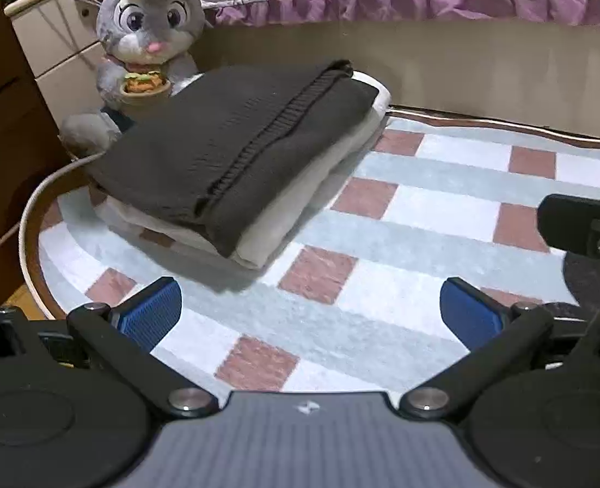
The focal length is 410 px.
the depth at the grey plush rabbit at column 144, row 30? It's roughly 58.3 centimetres from the lens.
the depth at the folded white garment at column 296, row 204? It's roughly 49.0 centimetres from the lens.
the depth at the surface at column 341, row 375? It's roughly 36.2 centimetres from the lens.
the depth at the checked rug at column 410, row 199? It's roughly 49.9 centimetres from the lens.
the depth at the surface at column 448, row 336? It's roughly 36.2 centimetres from the lens.
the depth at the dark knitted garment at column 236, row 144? It's roughly 45.0 centimetres from the lens.
